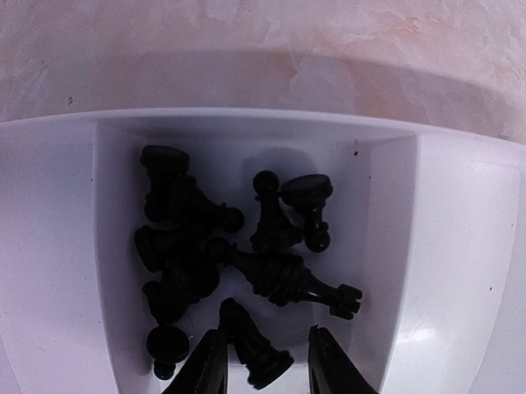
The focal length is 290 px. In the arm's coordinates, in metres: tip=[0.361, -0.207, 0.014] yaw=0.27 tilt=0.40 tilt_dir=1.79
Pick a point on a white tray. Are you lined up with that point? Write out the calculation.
White tray: pixel (460, 247)
Spot straight below the gripper: (267, 340)
Error right in the image ~ 0.078 m
Error up in the image ~ 0.028 m
Image right, in the arm's axes = (cos(yaw), sin(yaw)) = (cos(0.27), sin(0.27)) = (0.964, 0.267)
Image up, in the arm's axes = (-sin(yaw), cos(yaw)) = (-0.267, 0.964)
Move = error right * image right + error up * image up = 0.078 * (0.964, 0.267) + 0.028 * (-0.267, 0.964) = (0.068, 0.048) m
Goal = tip + move = (0.361, -0.207) + (0.068, 0.048) = (0.429, -0.159) m
Distance to move = sqrt(0.068**2 + 0.048**2) = 0.083 m
Lined up (within 0.02 m)? 0.083 >= 0.02, so no
